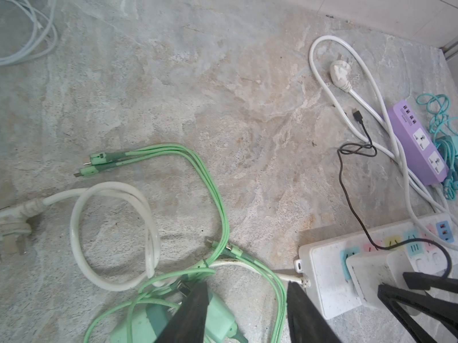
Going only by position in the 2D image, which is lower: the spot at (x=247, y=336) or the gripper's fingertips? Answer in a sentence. The spot at (x=247, y=336) is lower in the 2D image.
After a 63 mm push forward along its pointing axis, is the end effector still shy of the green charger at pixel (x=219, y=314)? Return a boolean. False
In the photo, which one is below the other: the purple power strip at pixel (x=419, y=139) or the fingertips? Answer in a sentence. The fingertips appear below the purple power strip at pixel (x=419, y=139) in the photo.
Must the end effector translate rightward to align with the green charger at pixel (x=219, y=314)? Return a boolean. False
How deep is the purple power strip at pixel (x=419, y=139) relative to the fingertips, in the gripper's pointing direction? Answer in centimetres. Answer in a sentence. Only counting the approach direction, the purple power strip at pixel (x=419, y=139) is forward of the fingertip plane by 29.2 cm.
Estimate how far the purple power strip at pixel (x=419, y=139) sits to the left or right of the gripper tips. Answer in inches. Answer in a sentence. Seen from the wrist camera, the purple power strip at pixel (x=419, y=139) is offset from the fingertips by 13.0 in right.
